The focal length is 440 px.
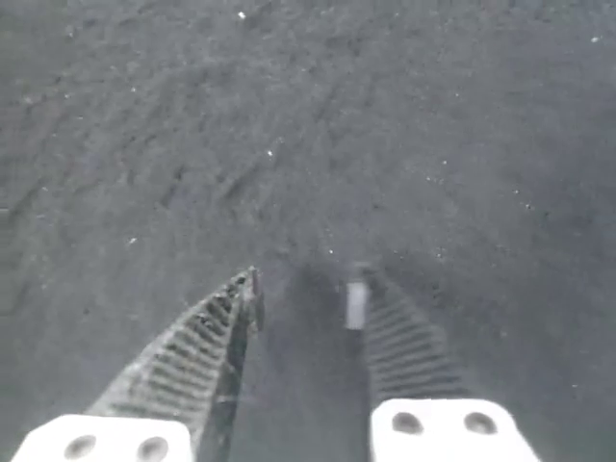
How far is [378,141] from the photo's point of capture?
0.478 feet

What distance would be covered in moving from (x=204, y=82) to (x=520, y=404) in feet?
0.49

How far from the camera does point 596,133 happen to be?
0.495ft

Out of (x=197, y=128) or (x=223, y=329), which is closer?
(x=223, y=329)

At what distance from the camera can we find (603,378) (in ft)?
0.48

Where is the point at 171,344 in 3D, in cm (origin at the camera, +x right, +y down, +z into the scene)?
(-2.8, 2.6, 9.5)

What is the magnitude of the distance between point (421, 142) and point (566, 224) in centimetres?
5.7

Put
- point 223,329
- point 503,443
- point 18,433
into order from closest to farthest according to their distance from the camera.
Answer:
point 503,443 < point 223,329 < point 18,433

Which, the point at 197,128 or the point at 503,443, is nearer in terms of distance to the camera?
the point at 503,443

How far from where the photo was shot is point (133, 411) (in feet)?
0.26

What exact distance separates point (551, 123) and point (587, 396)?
0.09m

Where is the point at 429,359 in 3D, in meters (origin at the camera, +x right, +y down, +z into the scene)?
(0.026, 0.028, 0.091)

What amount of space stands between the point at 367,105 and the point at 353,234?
0.04 metres

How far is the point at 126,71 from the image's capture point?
0.14 meters

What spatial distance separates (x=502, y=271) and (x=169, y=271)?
110 millimetres

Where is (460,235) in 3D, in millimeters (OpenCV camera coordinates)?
(53, 4, 147)

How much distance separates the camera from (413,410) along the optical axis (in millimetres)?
76

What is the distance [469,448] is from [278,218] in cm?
8.8

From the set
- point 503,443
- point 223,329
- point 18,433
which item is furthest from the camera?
point 18,433

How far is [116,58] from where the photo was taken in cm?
14.1

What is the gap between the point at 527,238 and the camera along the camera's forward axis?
5.83 inches

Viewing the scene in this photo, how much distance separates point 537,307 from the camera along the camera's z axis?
147 mm

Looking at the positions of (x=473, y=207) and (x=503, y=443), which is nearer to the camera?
(x=503, y=443)
